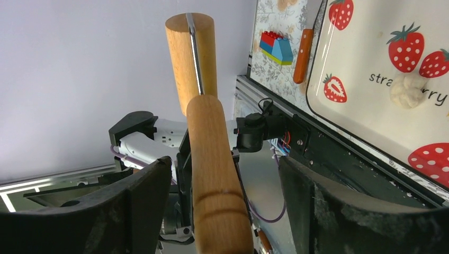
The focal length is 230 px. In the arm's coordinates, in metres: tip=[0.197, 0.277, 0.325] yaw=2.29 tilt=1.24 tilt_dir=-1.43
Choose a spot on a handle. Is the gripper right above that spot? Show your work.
Handle: pixel (307, 32)
Going straight down, the gripper lands at: (225, 157)
Gap right in the picture: about -0.290 m, after correcting for the viewing angle (in raw pixels, the point is right of the landing spot)
Gap up in the picture: about 0.102 m
Picture right, in the arm's axes = (cos(yaw), sin(yaw)) = (cos(2.29), sin(2.29)) = (-0.659, 0.752)
Picture up, in the arm's axes = (-sin(yaw), cos(yaw)) = (-0.752, -0.659)
Move = gap right * picture right + gap up * picture up = -0.290 * (-0.659, 0.752) + 0.102 * (-0.752, -0.659) = (0.114, -0.285) m
New position = tip + move = (0.197, 0.277) + (0.114, -0.285) = (0.311, -0.008) m
Length of the move = sqrt(0.114^2 + (-0.285)^2) = 0.307 m
Lined up (within 0.02 m)? 0.307 >= 0.02, so no
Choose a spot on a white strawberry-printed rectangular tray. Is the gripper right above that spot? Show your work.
White strawberry-printed rectangular tray: pixel (384, 36)
Going straight down, the gripper lands at: (225, 157)
Gap right in the picture: about -0.131 m, after correcting for the viewing angle (in raw pixels, the point is right of the landing spot)
Gap up in the picture: about 0.086 m
Picture right, in the arm's axes = (cos(yaw), sin(yaw)) = (cos(2.29), sin(2.29)) = (-0.659, 0.752)
Picture up, in the arm's axes = (-sin(yaw), cos(yaw)) = (-0.752, -0.659)
Move = gap right * picture right + gap up * picture up = -0.131 * (-0.659, 0.752) + 0.086 * (-0.752, -0.659) = (0.022, -0.155) m
New position = tip + move = (0.197, 0.277) + (0.022, -0.155) = (0.219, 0.122) m
Length of the move = sqrt(0.022^2 + (-0.155)^2) = 0.157 m
Lined up (within 0.02 m)? 0.157 >= 0.02, so no
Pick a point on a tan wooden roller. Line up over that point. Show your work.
Tan wooden roller: pixel (177, 27)
Going straight down, the gripper lands at: (225, 157)
Gap right in the picture: about -0.063 m
Gap up in the picture: about 0.083 m
Picture right, in the arm's axes = (cos(yaw), sin(yaw)) = (cos(2.29), sin(2.29)) = (-0.659, 0.752)
Picture up, in the arm's axes = (-sin(yaw), cos(yaw)) = (-0.752, -0.659)
Move = gap right * picture right + gap up * picture up = -0.063 * (-0.659, 0.752) + 0.083 * (-0.752, -0.659) = (-0.021, -0.102) m
New position = tip + move = (0.197, 0.277) + (-0.021, -0.102) = (0.176, 0.175) m
Length of the move = sqrt((-0.021)^2 + (-0.102)^2) = 0.104 m
Lined up to begin with (within 0.02 m)? 0.104 >= 0.02, so no
